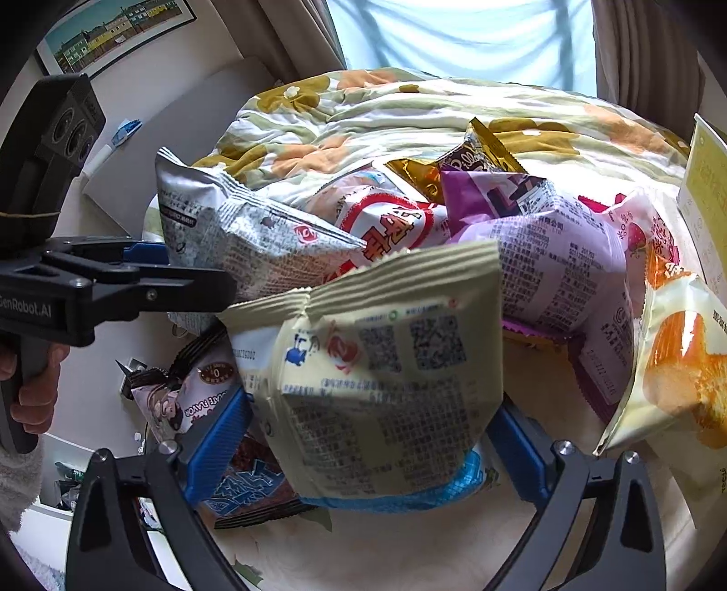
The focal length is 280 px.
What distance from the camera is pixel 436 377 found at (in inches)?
2.79

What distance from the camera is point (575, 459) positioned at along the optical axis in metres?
0.054

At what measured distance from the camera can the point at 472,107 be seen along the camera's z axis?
0.608 m

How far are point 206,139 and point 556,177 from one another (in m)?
1.167

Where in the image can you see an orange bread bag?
(682, 377)

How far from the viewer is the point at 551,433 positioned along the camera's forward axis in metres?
0.116

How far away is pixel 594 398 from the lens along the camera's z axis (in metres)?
0.083

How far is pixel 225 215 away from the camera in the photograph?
10.7 centimetres

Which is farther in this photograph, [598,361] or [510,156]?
[510,156]

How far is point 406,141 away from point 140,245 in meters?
0.678

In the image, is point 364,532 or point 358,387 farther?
point 364,532

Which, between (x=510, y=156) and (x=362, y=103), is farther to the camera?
(x=362, y=103)

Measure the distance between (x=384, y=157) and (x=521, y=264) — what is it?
640mm

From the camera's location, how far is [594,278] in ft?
0.232

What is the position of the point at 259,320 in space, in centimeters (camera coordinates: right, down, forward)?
(-4.0, 0.4, 10.0)

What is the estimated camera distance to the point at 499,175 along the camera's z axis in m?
0.116

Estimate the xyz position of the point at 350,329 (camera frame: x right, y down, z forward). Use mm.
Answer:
(-4, 5, 77)

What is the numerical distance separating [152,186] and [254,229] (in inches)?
40.18
